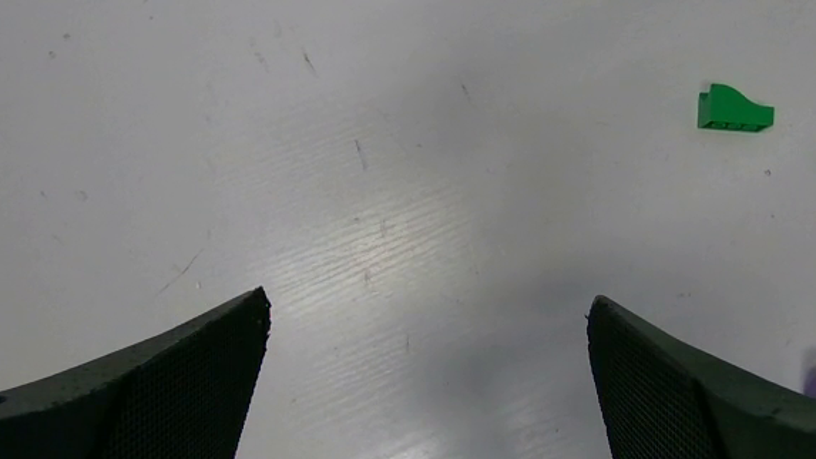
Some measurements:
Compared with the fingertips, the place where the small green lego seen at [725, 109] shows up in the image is higher.
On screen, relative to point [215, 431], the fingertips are higher.
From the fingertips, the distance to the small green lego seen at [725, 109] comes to 20.9 centimetres.
